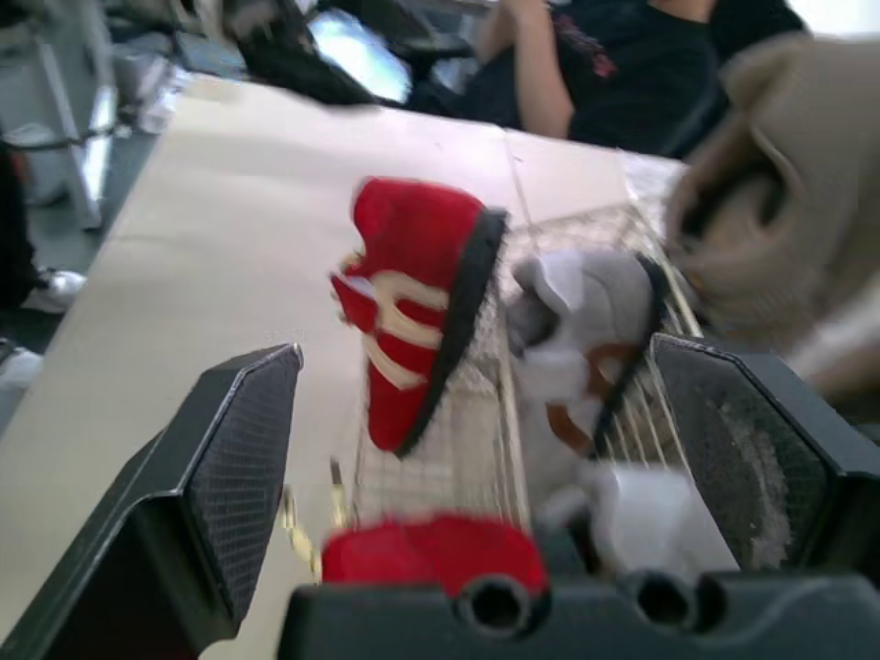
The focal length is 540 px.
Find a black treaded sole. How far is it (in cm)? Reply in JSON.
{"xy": [475, 271], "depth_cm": 21.9}
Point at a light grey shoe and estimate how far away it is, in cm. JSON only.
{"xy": [585, 316], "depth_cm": 23.5}
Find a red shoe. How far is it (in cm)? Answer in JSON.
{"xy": [414, 292], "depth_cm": 22.8}
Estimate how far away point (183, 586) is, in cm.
6.5
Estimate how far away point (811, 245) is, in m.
0.179
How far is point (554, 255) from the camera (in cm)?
24.3
